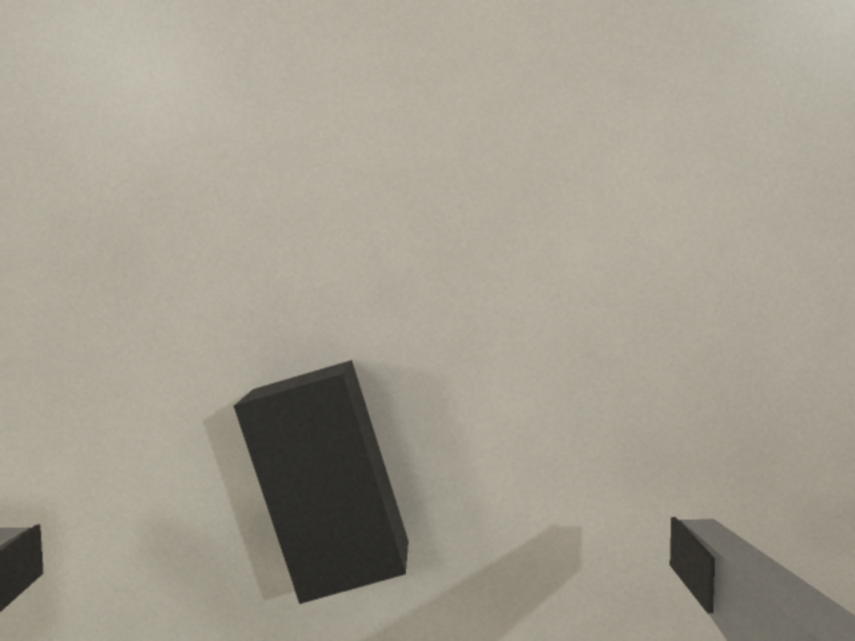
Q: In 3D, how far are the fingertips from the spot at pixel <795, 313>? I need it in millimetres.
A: 96
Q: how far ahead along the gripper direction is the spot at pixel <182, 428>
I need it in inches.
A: 1.1
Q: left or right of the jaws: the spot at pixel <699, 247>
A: right
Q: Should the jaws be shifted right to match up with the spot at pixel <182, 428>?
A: No
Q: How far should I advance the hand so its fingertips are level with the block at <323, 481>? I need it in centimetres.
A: 1.1
